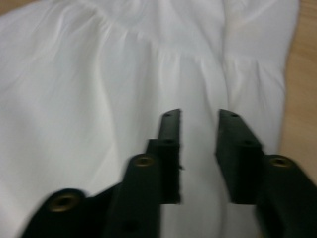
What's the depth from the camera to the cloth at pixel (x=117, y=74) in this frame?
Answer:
The depth is 20.0cm.
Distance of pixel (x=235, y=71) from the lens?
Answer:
Roughly 19.1cm.
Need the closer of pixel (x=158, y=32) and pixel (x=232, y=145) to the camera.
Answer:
The closer one is pixel (x=232, y=145).
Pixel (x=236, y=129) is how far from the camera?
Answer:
About 8.1cm.
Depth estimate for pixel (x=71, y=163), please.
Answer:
16.8cm from the camera.
